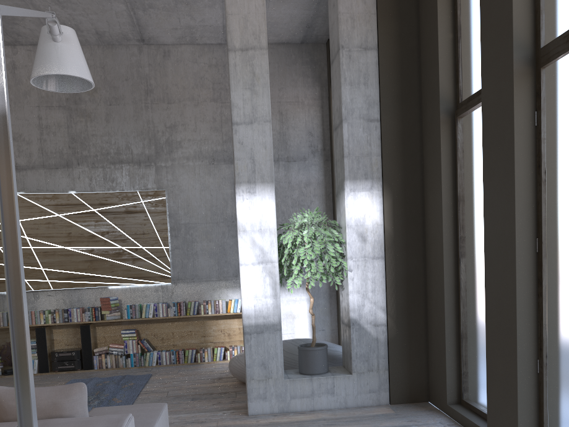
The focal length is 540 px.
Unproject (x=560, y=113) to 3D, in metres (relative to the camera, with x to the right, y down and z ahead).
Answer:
(1.89, -0.67, 3.86)

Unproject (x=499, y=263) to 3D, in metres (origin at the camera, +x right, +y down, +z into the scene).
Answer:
(1.69, 0.39, 4.24)

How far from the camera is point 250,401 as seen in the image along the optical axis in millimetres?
5547

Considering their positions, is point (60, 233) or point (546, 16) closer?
point (546, 16)

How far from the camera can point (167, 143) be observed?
9084mm

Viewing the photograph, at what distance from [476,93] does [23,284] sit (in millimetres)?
4205

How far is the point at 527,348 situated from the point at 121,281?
6574 mm

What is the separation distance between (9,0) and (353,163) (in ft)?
16.6

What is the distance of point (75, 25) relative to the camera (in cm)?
838

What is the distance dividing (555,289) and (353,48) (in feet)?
10.8

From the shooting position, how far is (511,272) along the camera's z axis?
4.05 meters

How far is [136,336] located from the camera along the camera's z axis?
8.55 meters

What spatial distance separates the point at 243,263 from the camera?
18.6ft

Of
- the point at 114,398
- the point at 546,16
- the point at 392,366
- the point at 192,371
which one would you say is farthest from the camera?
the point at 192,371

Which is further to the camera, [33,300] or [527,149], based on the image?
[33,300]

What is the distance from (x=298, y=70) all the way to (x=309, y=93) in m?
0.41

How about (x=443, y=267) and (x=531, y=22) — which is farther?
(x=443, y=267)

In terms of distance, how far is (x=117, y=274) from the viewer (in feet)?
28.7

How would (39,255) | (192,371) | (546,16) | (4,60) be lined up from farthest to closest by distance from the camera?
(39,255) → (192,371) → (546,16) → (4,60)

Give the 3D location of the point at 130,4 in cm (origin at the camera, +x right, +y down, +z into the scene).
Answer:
(-205, -275, 780)

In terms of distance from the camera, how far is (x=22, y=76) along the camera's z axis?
894 cm

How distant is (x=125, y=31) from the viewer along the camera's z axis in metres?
8.65

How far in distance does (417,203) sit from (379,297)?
3.53 ft
